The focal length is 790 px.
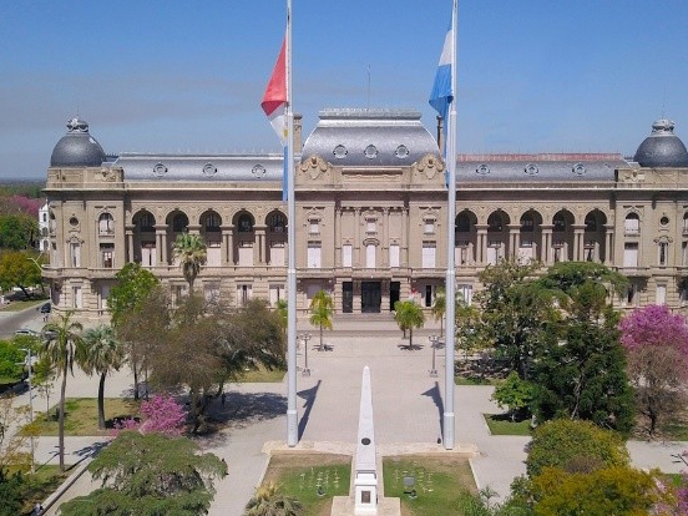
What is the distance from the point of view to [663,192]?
239 feet

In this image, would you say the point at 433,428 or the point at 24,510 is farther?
the point at 433,428

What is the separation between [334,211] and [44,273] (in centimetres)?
2749

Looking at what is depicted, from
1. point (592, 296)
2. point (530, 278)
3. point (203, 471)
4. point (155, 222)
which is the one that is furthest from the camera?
point (155, 222)

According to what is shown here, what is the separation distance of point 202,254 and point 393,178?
71.7 ft

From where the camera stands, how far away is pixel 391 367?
2243 inches

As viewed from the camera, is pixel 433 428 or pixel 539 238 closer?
pixel 433 428

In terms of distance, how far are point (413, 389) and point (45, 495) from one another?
23855mm

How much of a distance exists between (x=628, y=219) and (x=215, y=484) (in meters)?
52.3

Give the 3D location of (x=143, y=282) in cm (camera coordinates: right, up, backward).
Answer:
(-1421, -172, -5649)

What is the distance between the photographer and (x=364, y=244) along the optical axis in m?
73.8

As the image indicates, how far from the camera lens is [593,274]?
5419 centimetres

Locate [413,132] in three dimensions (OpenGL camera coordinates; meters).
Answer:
(6.60, 11.94, -74.66)

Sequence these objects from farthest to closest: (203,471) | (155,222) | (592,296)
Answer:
(155,222) > (592,296) > (203,471)

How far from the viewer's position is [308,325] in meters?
71.7

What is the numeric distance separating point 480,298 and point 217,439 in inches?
856

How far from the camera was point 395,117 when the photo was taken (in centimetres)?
7533

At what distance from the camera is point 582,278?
53503mm

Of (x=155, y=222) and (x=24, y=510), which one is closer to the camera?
(x=24, y=510)

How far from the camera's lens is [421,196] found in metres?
72.8

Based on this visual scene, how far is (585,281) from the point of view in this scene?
174 ft

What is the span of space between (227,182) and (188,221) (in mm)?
5202

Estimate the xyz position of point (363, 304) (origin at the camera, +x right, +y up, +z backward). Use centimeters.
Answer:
(185, -443, -7464)
